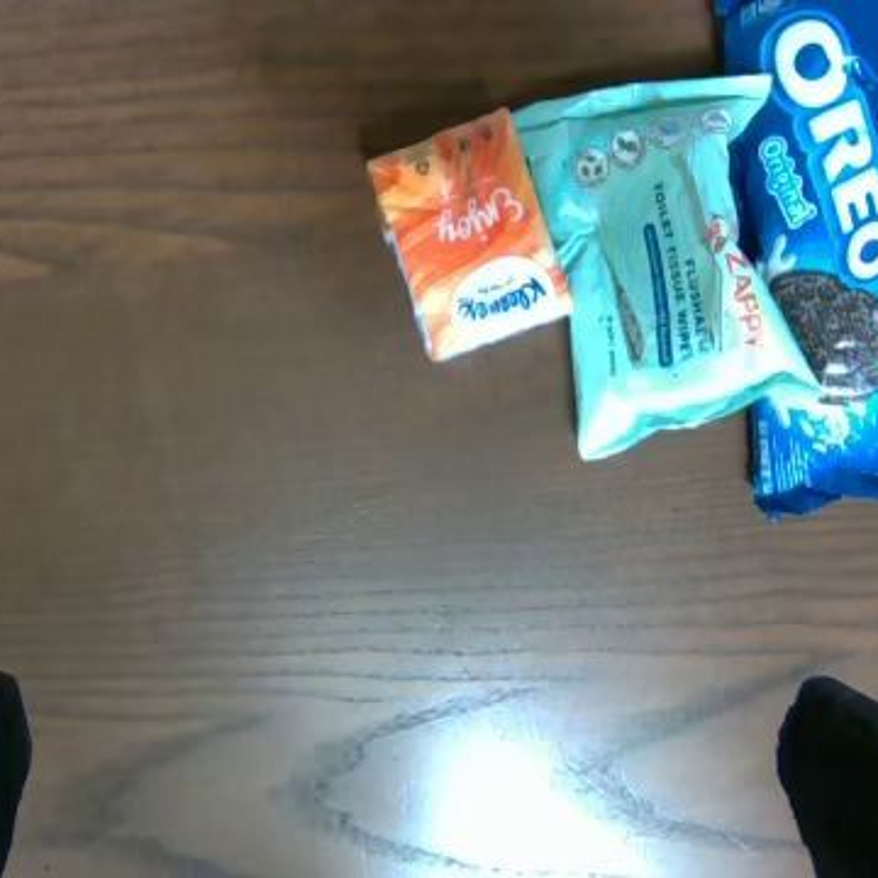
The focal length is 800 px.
Query: After the orange packet located at [454, 184] and the mint-green packet located at [681, 340] trade places, the orange packet located at [454, 184] ends up on which side of where it started in the image, left or right?
Result: right
Query: Which is nearer the right edge of the frame, the orange packet located at [454, 184] or the mint-green packet located at [681, 340]?
Result: the mint-green packet
Query: For the slowest grab of the blue Oreo pack, should the gripper parked at the left or right edge of the picture be used?
Result: left
Query: If each half of the frame held a separate inventory, which half's inventory, left or right, would contain the blue Oreo pack?
Result: right
